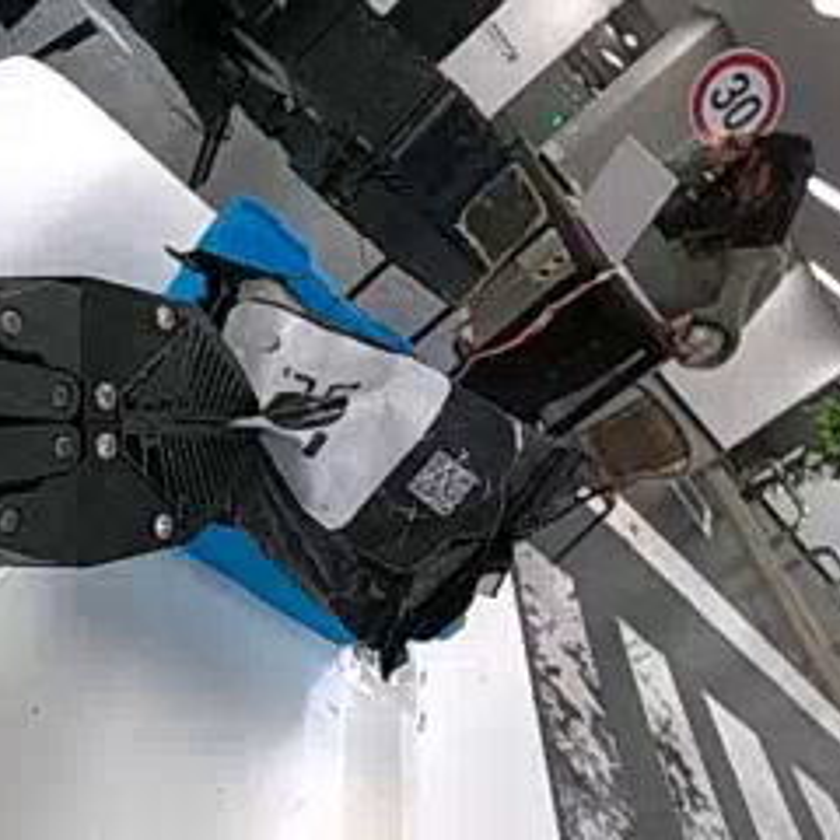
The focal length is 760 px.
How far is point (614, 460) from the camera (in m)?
2.719
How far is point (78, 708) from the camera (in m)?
0.317
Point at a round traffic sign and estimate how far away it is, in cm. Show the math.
Pixel: (740, 96)
Opposite edges: (691, 98), (782, 98)
Span in the image = 782 - 691 = 91 px
Physical span ≈ 41.6 cm
Distance = focal length × physical span / span in the image = 760 × 41.6 / 91 = 347.4 cm
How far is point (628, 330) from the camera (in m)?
1.941
